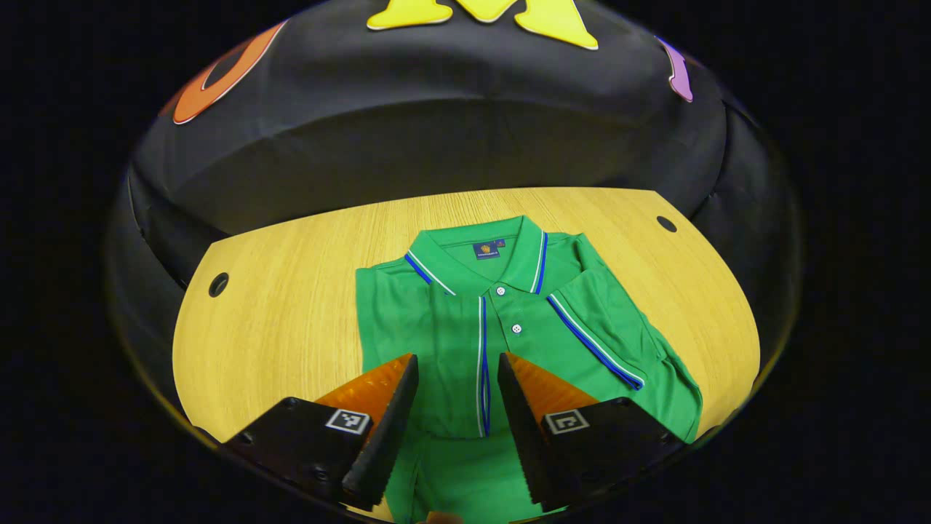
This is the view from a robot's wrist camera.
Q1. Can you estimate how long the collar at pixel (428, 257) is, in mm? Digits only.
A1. 159

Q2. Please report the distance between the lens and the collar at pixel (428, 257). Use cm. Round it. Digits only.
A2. 26

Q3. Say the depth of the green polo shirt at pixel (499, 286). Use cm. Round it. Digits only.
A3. 23

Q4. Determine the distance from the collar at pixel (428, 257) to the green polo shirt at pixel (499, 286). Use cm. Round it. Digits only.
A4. 9

